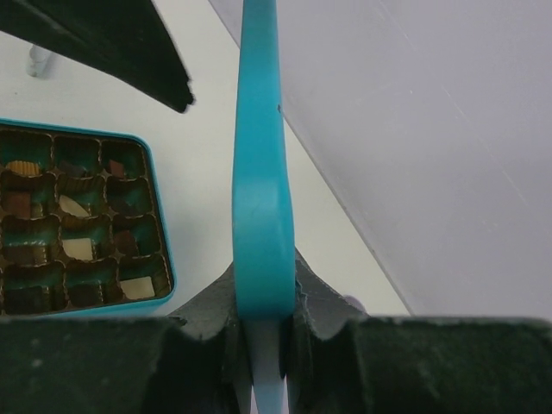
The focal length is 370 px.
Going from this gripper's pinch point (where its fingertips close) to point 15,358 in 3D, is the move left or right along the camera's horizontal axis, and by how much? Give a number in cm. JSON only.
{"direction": "left", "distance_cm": 2.0}

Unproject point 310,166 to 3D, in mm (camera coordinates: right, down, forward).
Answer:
(60, -72, 659)

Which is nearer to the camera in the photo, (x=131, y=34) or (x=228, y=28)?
(x=131, y=34)

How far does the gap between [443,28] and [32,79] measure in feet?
1.739

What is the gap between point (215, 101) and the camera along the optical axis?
0.593 m

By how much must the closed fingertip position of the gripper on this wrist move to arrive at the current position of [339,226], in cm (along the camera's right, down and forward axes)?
(10.9, 1.5, 47.9)

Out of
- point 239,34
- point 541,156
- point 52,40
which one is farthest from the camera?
point 239,34

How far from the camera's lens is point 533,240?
0.514 meters

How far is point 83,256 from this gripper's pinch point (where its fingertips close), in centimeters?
26.2

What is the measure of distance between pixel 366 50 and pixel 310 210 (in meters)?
0.267

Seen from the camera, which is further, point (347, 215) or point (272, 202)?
point (347, 215)

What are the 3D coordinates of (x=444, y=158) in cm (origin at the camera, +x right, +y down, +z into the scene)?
(25.2, -7.3, 55.9)

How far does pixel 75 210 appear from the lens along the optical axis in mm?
357

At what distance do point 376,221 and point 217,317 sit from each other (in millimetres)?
607

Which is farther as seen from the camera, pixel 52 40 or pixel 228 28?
pixel 228 28

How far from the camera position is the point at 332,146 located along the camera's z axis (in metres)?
0.669

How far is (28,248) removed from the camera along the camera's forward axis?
1.035 feet

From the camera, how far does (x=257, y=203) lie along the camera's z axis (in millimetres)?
73

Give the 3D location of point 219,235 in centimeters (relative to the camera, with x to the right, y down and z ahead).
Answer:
(-7.1, 3.5, 47.1)

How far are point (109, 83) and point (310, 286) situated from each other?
19.05 inches

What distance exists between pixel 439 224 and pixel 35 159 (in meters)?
0.547

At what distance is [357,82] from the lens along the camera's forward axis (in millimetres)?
612

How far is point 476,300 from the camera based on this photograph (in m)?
0.582

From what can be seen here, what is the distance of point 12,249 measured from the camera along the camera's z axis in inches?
12.08

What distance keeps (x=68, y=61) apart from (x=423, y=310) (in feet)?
2.136

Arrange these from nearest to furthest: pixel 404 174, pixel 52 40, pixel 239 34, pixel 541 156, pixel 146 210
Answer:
pixel 52 40
pixel 146 210
pixel 541 156
pixel 404 174
pixel 239 34

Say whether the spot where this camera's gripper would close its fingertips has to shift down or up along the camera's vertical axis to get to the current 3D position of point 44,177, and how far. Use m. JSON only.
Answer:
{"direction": "up", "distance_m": 0.044}
